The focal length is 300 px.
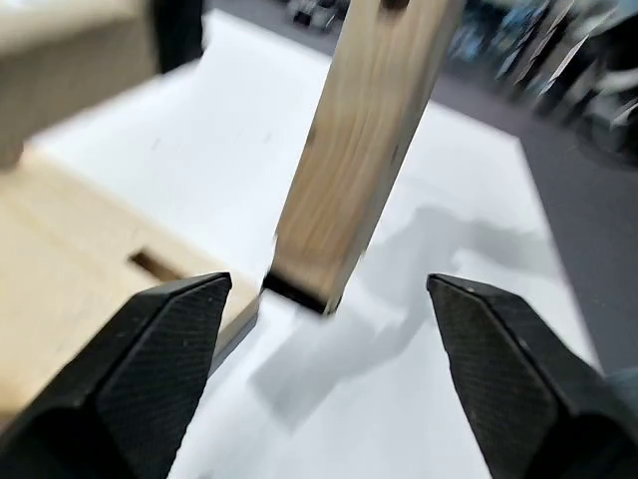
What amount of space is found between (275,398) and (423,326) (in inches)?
4.51

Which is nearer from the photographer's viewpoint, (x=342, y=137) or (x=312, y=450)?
(x=342, y=137)

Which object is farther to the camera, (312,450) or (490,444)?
(312,450)

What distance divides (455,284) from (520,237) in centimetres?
31.9

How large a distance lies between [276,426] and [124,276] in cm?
11.2

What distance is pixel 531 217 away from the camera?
1.248 ft

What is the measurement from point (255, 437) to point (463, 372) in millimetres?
114

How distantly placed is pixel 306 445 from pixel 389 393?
5.6cm

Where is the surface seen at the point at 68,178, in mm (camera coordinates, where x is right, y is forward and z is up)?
(-165, 193, 53)

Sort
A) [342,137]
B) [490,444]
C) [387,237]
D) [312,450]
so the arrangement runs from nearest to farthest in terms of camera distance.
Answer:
[490,444] < [342,137] < [312,450] < [387,237]

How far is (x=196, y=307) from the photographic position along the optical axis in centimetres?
7.8

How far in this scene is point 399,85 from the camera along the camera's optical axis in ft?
0.336

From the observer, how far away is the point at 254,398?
0.521ft

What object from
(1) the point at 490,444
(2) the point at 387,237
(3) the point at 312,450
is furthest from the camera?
(2) the point at 387,237

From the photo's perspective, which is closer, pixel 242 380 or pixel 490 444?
pixel 490 444

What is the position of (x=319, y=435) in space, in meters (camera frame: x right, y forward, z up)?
(-0.003, 0.155, -0.090)

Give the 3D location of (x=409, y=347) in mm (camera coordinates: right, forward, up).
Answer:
(56, 202, -59)

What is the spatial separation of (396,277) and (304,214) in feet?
0.470

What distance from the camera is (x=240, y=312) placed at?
0.556 feet

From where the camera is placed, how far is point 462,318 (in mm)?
77

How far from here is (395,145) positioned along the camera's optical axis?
0.355 ft

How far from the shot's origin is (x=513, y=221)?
1.184 feet

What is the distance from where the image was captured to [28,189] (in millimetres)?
180
